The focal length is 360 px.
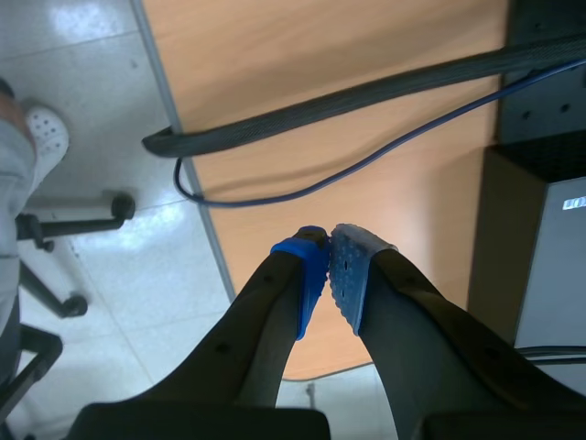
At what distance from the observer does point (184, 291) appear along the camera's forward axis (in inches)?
50.45

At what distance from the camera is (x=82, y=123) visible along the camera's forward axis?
3.233ft

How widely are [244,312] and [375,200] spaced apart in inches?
9.70

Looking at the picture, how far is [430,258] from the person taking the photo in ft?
1.125

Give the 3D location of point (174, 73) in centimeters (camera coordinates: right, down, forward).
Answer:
(-8.3, -10.5, 24.5)

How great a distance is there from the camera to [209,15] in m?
0.230

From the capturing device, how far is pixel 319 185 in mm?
288

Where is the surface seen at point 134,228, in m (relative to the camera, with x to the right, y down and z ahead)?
(-0.515, 0.003, 1.141)

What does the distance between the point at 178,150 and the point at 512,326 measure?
0.300 m

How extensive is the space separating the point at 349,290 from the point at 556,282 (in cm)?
23.5

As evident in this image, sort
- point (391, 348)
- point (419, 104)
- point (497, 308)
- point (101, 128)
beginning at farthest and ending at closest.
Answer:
point (101, 128) > point (497, 308) > point (419, 104) > point (391, 348)

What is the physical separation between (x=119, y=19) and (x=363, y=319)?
1039 millimetres

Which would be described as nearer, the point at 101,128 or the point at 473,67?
the point at 473,67

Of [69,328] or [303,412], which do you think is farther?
[69,328]

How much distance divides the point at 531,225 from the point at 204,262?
1096mm

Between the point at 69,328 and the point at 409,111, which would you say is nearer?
the point at 409,111

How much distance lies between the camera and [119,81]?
94.2 centimetres

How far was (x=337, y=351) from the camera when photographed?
0.394 metres

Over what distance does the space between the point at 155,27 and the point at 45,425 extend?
197.8 cm

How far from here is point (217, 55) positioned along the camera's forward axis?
0.242 metres

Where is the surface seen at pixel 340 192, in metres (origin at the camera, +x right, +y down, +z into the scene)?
(0.037, -0.029, 0.300)

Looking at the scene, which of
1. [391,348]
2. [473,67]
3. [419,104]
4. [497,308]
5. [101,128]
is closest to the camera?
[391,348]

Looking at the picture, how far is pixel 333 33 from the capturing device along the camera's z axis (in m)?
0.241
